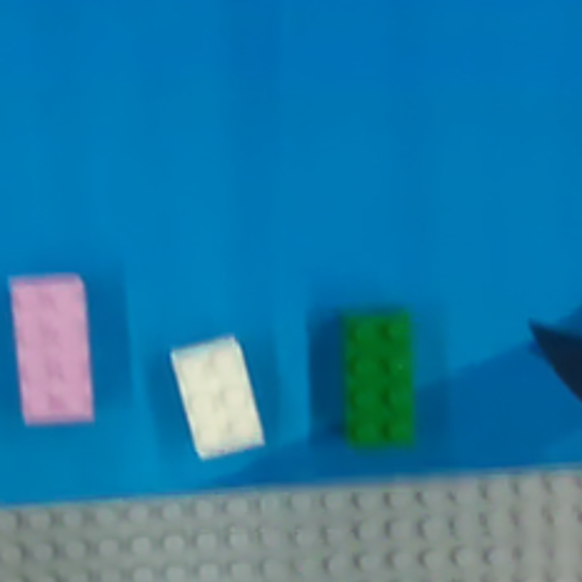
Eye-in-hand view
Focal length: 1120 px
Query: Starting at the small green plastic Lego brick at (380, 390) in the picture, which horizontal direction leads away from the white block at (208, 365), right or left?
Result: Right.
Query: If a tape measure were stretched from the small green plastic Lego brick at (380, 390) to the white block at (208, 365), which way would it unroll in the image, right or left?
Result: Left.
